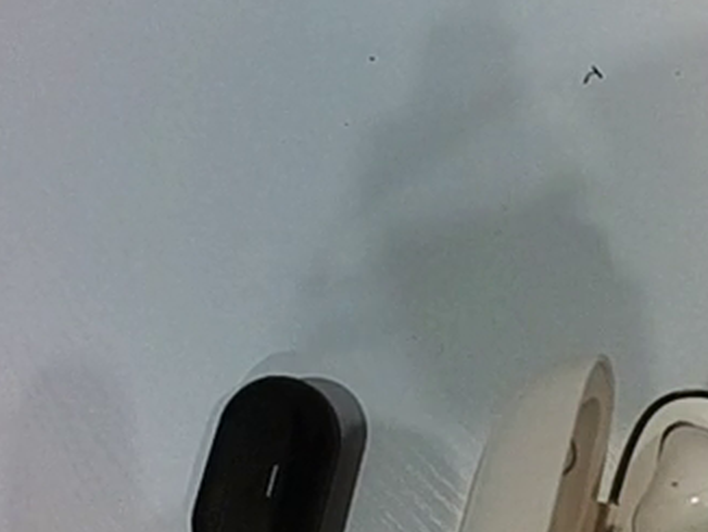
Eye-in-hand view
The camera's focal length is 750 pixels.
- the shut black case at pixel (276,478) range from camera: 0.213 meters
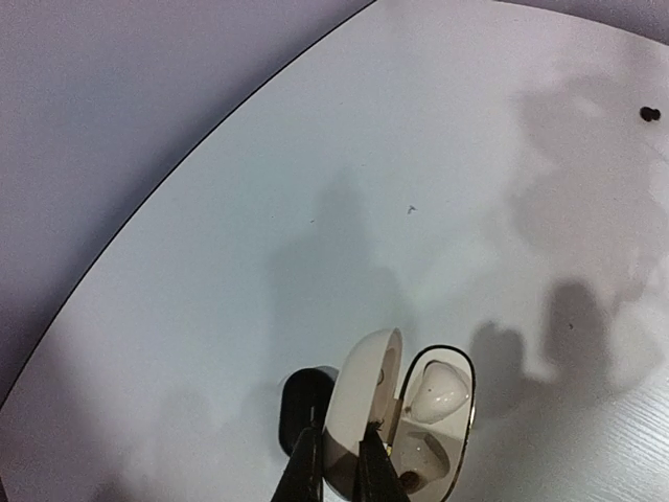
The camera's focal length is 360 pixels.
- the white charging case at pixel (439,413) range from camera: 0.099 meters
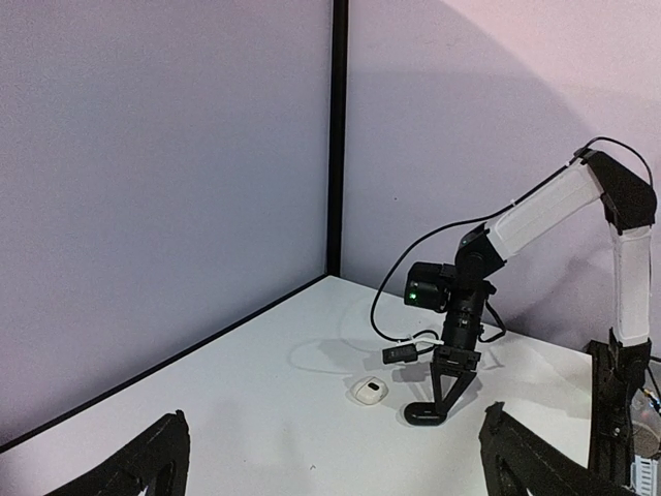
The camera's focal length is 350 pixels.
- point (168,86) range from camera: 0.511 meters
